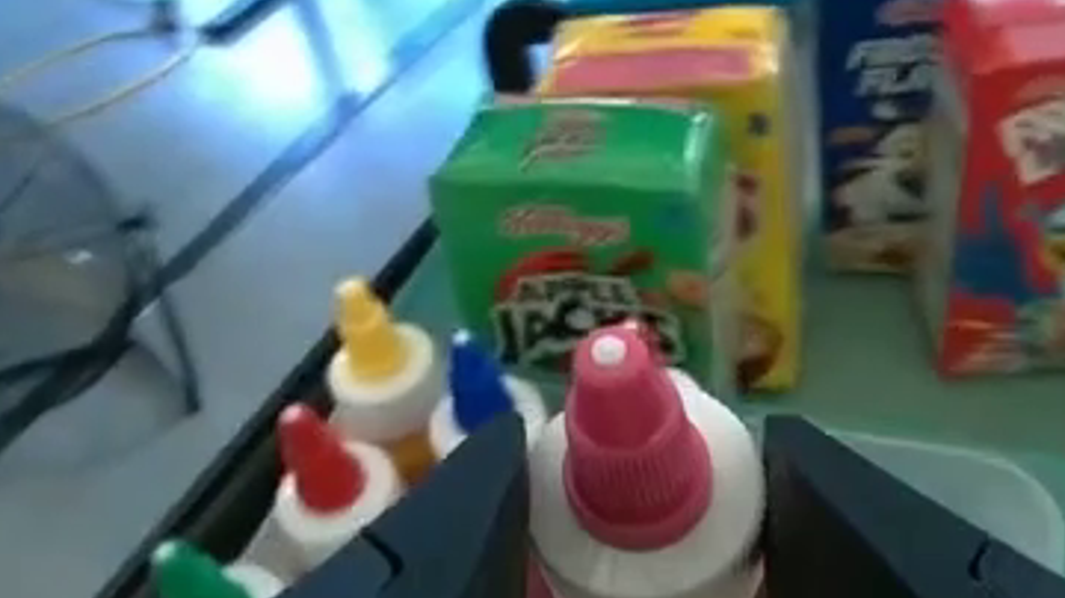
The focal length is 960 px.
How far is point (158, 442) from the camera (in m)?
1.54
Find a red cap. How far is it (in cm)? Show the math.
Position in the image: (637, 475)
Endpoints: (569, 438), (699, 438)
Size in the image = 699 − 569 = 130 px
Real size ≈ 1.3 cm
Distance from the camera = focal length × real size ÷ size in the image = 960 × 1.3 ÷ 130 = 9.6 cm
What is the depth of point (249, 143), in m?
2.20
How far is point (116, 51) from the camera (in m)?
2.67
